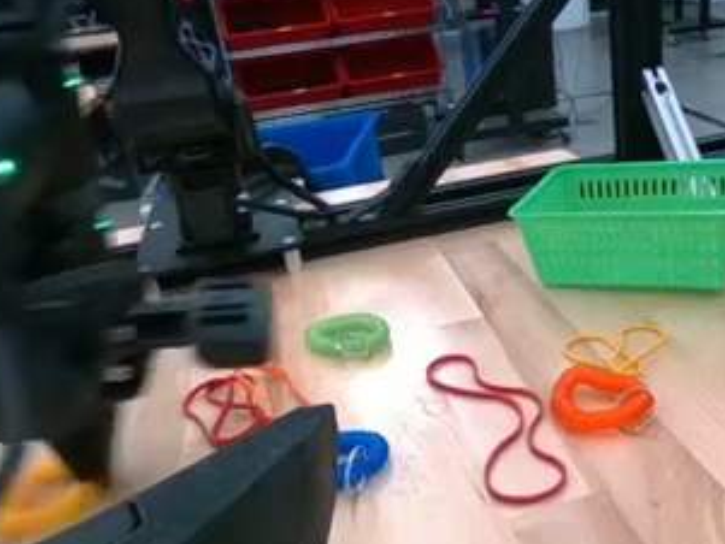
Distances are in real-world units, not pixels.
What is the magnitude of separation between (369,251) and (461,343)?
0.609 ft

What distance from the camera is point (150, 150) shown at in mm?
597

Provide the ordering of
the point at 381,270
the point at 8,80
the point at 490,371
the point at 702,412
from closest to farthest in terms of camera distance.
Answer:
the point at 8,80
the point at 702,412
the point at 490,371
the point at 381,270

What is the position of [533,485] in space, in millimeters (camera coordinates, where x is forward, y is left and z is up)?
(338, -76, -95)

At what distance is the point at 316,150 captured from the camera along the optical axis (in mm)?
2129

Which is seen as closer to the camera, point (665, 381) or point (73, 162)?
point (73, 162)

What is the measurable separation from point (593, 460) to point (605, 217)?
0.618 feet

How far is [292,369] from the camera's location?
47.9cm

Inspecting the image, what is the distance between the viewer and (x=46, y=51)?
28.5 cm

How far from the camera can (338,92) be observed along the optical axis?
3.71 meters

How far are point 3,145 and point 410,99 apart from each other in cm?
351.4

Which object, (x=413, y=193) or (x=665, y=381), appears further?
(x=413, y=193)

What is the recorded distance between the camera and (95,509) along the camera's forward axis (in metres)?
0.39

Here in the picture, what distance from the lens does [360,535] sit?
0.33 meters

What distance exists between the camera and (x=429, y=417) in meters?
0.40

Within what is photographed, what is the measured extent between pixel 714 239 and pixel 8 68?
1.232 feet

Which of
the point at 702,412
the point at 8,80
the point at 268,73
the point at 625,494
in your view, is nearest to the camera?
the point at 8,80

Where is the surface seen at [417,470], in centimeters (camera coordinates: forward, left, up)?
(36.4, -2.7, -9.3)

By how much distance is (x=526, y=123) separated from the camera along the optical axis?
3483mm

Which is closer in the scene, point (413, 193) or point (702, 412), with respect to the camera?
point (702, 412)

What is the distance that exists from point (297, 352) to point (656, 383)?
22.2cm

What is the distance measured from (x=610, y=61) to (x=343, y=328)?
0.34 m

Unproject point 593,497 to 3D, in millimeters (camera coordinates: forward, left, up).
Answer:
(323, -100, -98)
